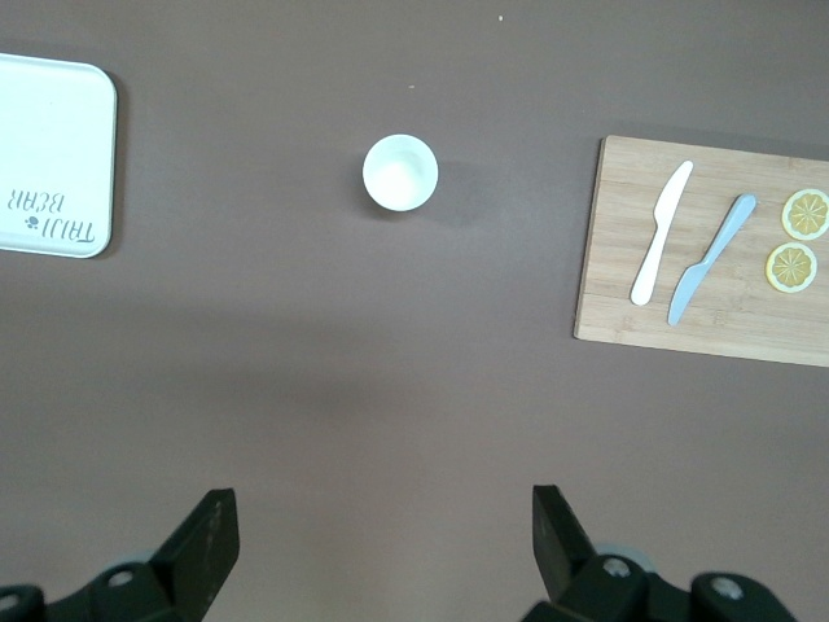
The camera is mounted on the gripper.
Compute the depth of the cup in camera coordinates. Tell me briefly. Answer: The depth is 54.2 cm.
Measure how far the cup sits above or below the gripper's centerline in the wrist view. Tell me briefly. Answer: Around 17.4 cm up, I think.
